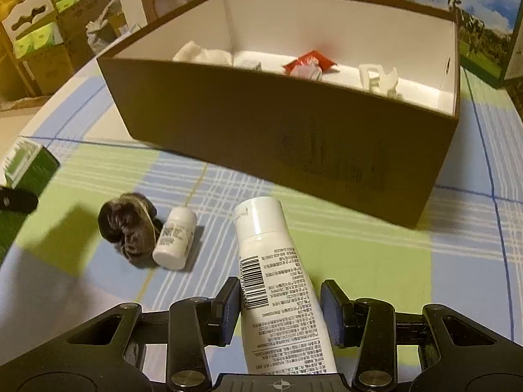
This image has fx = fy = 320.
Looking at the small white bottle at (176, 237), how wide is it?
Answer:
2.6 cm
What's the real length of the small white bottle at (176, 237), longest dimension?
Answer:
5.3 cm
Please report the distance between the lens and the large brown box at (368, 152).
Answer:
21.7 cm
